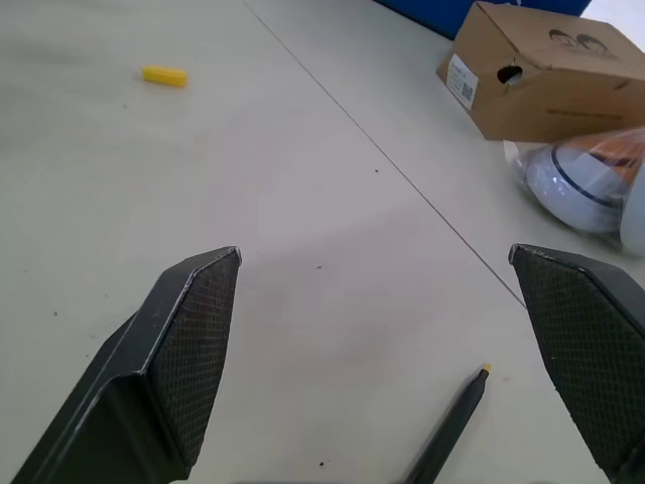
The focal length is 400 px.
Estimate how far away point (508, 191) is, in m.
0.34
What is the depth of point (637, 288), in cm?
6.9
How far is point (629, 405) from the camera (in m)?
0.06
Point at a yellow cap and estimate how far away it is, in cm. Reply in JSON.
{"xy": [159, 75], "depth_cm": 29.4}
